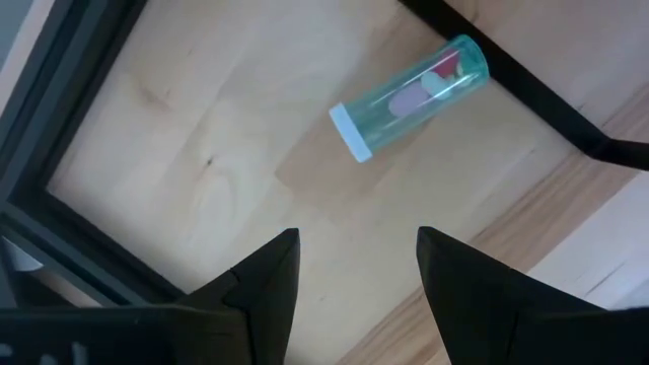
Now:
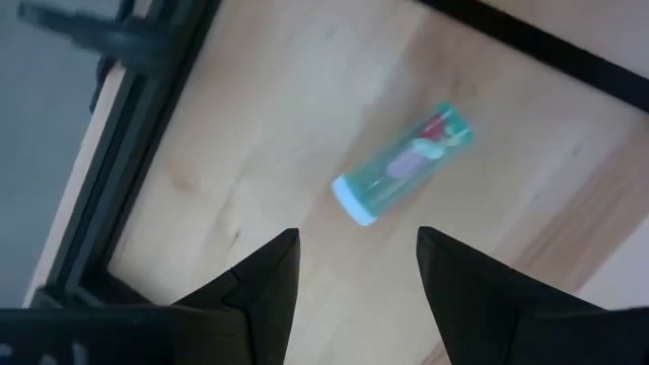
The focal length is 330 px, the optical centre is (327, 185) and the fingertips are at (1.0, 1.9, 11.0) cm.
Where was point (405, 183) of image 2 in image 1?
[405, 122]
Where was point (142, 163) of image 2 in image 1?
[101, 62]
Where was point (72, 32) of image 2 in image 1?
out of view
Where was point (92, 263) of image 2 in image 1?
[28, 177]
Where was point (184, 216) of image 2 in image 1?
[147, 134]
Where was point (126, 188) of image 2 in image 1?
[79, 89]
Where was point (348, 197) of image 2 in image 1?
[347, 126]
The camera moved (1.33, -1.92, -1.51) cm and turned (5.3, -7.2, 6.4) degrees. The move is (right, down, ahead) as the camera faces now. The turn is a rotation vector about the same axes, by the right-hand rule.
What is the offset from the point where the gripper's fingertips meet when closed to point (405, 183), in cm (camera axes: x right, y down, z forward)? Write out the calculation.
Match in image 1: (405, 122)
Lens distortion: small
Without the rotation = (405, 122) rotated by (-5.3, 7.2, -6.4) degrees = (443, 141)
Parallax in y = 141 − 183 = -42 px
Pixels from centre = 141 − 185 = -44 px
Depth = (focal length × move down − pixels from centre × move ahead) ÷ parallax = (330 × (-1.92) − (-44) × (-1.51)) ÷ (-42) = (-633.6 − 66.44) ÷ (-42) = -700.04 ÷ (-42) = 16.7 cm
Right of the camera = (x − centre x) × depth ÷ focal length = (405 − 327) × 16.7 ÷ 330 = 3.9 cm
Down from the camera = (y − centre y) × depth ÷ focal length = (183 − 185) × 16.7 ÷ 330 = -0.1 cm
Offset = (right, down, depth) − fingertips = (3.9, -0.1, 16.7) − (1.0, 1.9, 11.0) = (2.9, -2.0, 5.7) cm
Would closing now pinch that exact spot? no
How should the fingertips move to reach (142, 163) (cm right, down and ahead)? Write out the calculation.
Match in image 1: (101, 62)
Lens distortion: small
Without the rotation = (101, 62) rotated by (-5.3, 7.2, -6.4) degrees = (153, 124)
Parallax in y = 124 − 163 = -39 px
Pixels from centre = 124 − 185 = -61 px
Depth = (focal length × move down − pixels from centre × move ahead) ÷ parallax = (330 × (-1.92) − (-61) × (-1.51)) ÷ (-39) = (-633.6 − 92.11) ÷ (-39) = -725.71 ÷ (-39) = 18.6 cm
Right of the camera ≈ -10.6 cm
Down from the camera ≈ -1.2 cm
Offset = (right, down, depth) − fingertips = (-10.6, -1.2, 18.6) − (1.0, 1.9, 11.0) = (-11.6, -3.1, 7.6) cm
Would closing now pinch that exact spot? no
